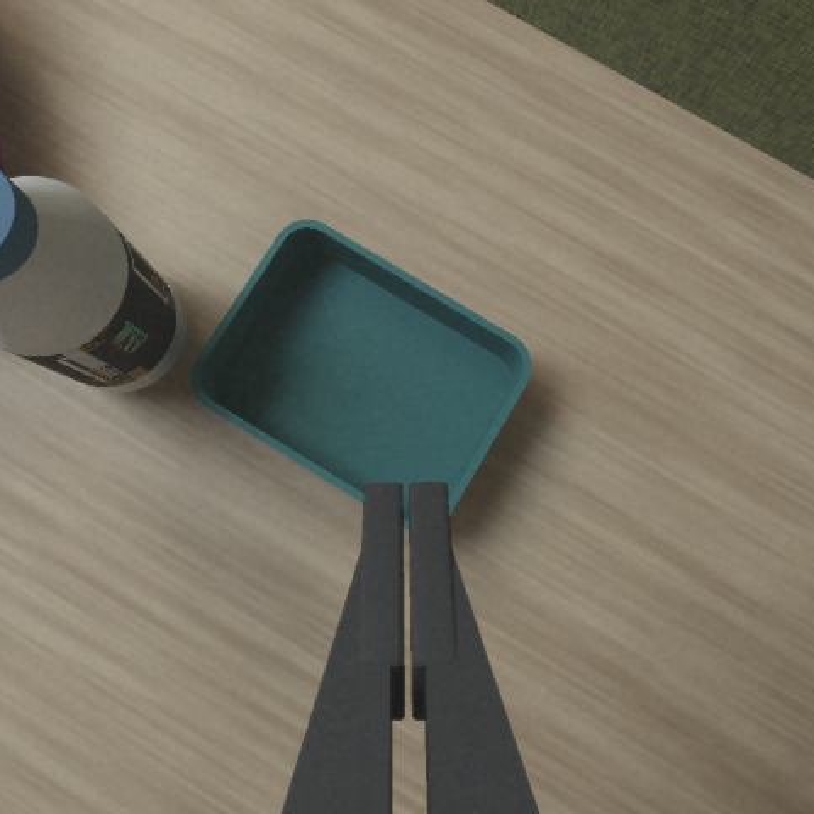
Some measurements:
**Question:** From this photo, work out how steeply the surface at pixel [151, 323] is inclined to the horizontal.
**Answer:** 90°

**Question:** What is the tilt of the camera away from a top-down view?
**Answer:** 8°

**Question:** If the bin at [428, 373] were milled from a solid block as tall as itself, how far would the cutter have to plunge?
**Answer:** 1.0 in

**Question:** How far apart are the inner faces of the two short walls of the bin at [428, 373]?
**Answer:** 4.1 in

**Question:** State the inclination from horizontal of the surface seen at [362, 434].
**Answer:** 0°

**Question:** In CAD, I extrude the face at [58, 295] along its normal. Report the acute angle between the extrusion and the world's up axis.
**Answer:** 60°

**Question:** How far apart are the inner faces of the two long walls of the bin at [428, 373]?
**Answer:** 3.0 in

